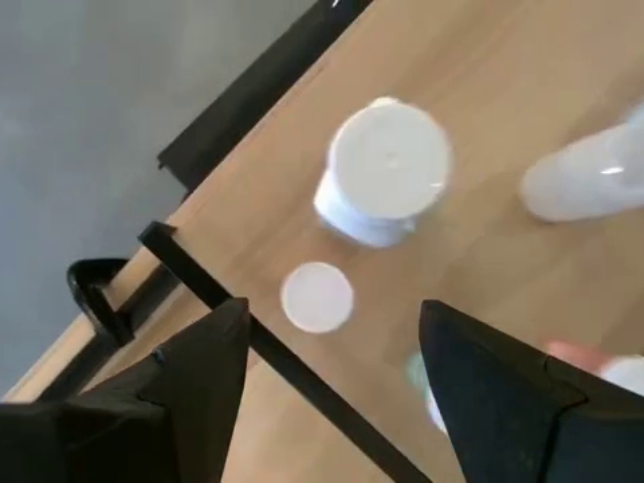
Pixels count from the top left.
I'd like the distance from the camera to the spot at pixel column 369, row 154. 142 millimeters
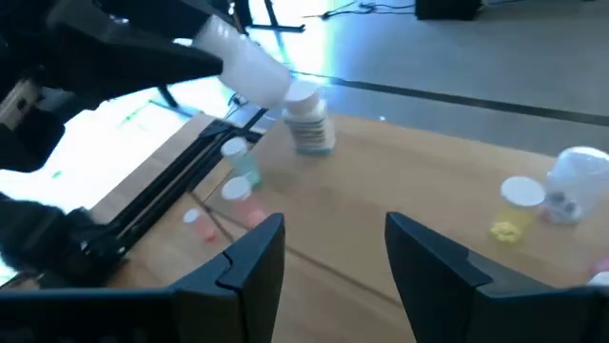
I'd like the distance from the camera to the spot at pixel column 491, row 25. 2253 millimeters
